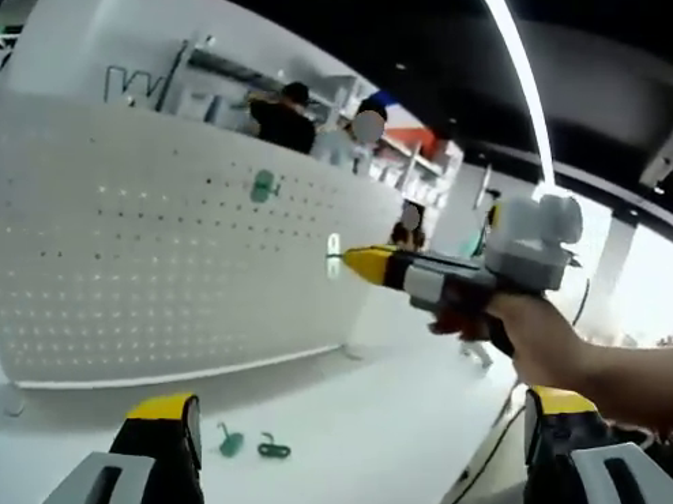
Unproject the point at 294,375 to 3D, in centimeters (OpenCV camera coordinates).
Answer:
(-8.1, 22.9, 50.5)

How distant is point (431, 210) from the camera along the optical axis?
15.617ft

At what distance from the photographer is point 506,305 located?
177 mm

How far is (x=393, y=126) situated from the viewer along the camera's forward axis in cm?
401.0

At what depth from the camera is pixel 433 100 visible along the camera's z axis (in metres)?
3.402

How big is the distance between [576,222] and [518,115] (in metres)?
3.943

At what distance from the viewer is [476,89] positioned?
2757 millimetres

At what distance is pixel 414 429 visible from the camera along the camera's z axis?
17.12 inches

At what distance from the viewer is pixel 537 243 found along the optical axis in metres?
0.169

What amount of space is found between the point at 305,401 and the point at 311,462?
130 mm

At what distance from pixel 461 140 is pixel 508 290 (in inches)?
205.10

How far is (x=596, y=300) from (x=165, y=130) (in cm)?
585.0

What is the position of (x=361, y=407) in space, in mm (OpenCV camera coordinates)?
(41, 279, 466)

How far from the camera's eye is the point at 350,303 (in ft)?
2.017

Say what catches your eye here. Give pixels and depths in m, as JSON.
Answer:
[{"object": "white table", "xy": [327, 473], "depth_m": 0.308}]

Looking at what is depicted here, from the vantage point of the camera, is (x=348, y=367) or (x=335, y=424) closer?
(x=335, y=424)

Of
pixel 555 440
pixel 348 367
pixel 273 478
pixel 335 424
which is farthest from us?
pixel 348 367

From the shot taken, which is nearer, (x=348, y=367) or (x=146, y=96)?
(x=348, y=367)
